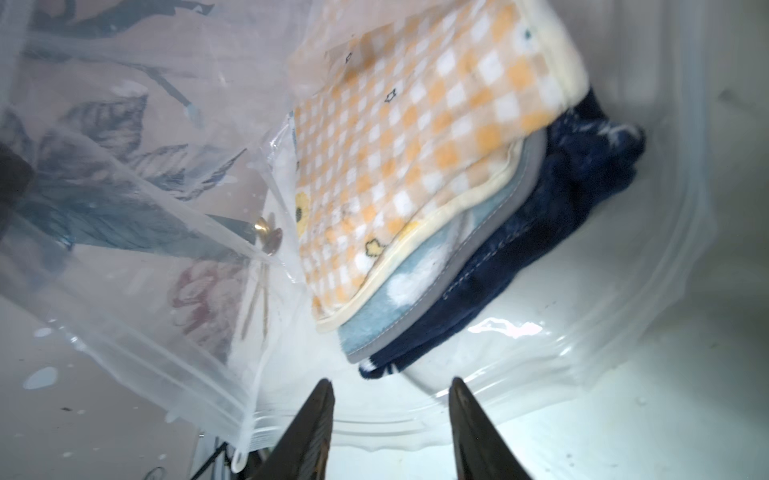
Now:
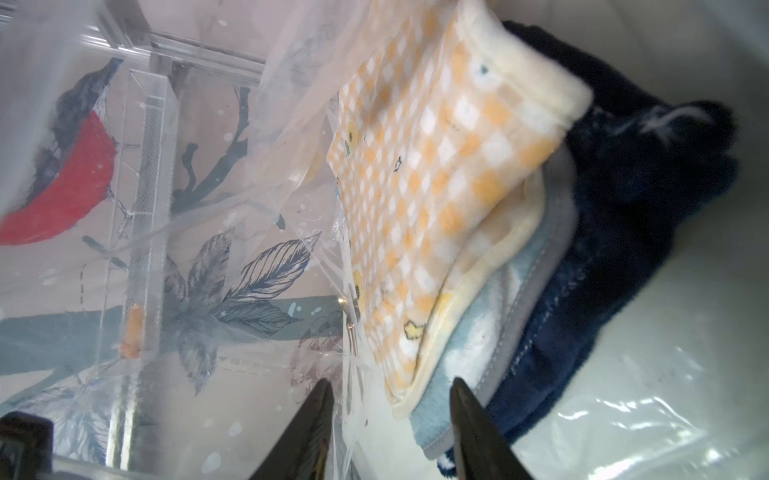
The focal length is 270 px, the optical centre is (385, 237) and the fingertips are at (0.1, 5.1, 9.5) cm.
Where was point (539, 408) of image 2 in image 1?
[459, 323]
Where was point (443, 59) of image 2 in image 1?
[482, 11]
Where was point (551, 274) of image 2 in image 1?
[500, 224]
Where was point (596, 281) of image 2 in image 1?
[534, 234]
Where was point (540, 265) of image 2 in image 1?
[496, 215]
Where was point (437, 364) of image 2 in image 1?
[382, 284]
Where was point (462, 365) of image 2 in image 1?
[406, 286]
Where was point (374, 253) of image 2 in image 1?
[339, 176]
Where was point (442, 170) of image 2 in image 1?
[447, 112]
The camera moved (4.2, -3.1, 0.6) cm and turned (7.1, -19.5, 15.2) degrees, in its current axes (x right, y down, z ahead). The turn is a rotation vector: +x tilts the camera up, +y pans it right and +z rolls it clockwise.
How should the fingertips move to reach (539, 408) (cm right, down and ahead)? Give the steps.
Match in image 1: (459, 323)
Lens distortion: small
Without the rotation = (459, 323) rotated by (-7.1, 19.5, -15.2) degrees = (612, 340)
Parallax in x = 612 - 539 = 73 px
Pixels from centre = 612 - 385 = 227 px
Depth = (focal length * move right - pixels from centre * move ahead) / parallax = (270 * 4.2 - 227 * 0.6) / 73 = (1134 - 136.2) / 73 = 997.8 / 73 = 13.7 cm
Right of the camera ~ 7.9 cm
Down from the camera ~ 8.2 cm
From the fingertips = (right, down, depth) - fingertips = (7.9, 8.2, 13.7) - (0.1, 5.1, 9.5) = (7.8, 3.1, 4.2) cm
Between the fingers? no
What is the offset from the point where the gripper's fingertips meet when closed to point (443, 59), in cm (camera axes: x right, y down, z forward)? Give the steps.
Match in image 1: (482, 11)
Lens distortion: small
Without the rotation = (482, 11) rotated by (-7.1, 19.5, -15.2) degrees = (518, 5)
Parallax in x = 518 - 443 = 75 px
Pixels from centre = 518 - 385 = 133 px
Depth = (focal length * move right - pixels from centre * move ahead) / parallax = (270 * 4.2 - 133 * 0.6) / 75 = (1134 - 79.8) / 75 = 1054.2 / 75 = 14.1 cm
Right of the camera ~ 3.0 cm
Down from the camera ~ -8.7 cm
From the fingertips = (right, down, depth) - fingertips = (3.0, -8.7, 14.1) - (0.1, 5.1, 9.5) = (2.9, -13.8, 4.6) cm
Between the fingers? no
